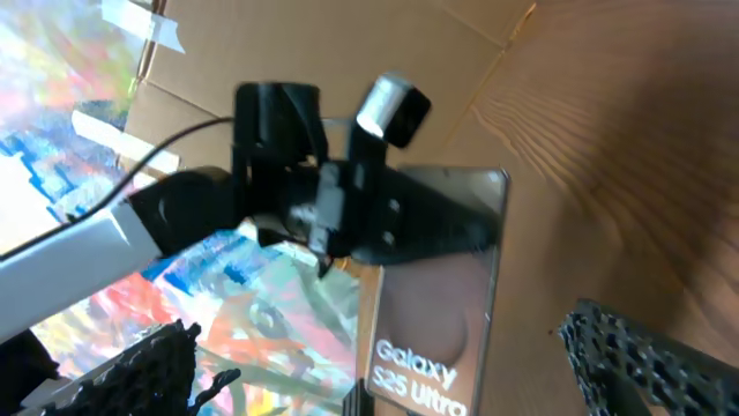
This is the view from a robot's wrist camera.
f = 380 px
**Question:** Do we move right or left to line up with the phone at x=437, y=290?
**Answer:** right

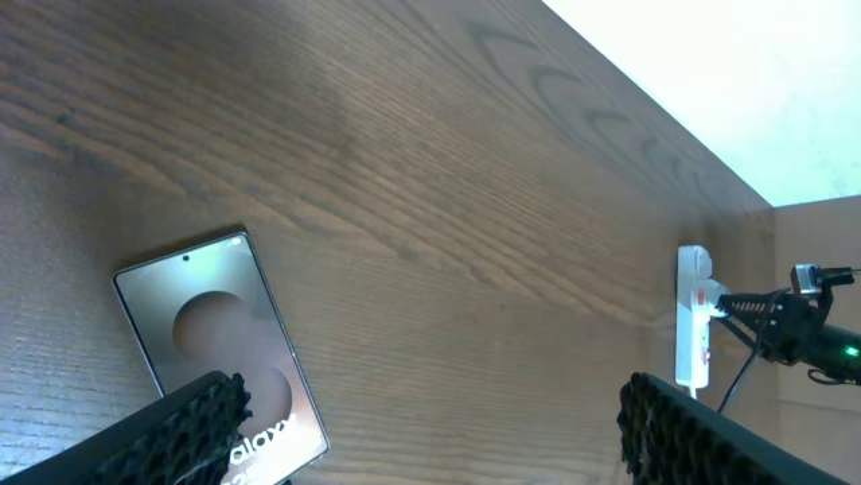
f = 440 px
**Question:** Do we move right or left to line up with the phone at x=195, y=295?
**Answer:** left

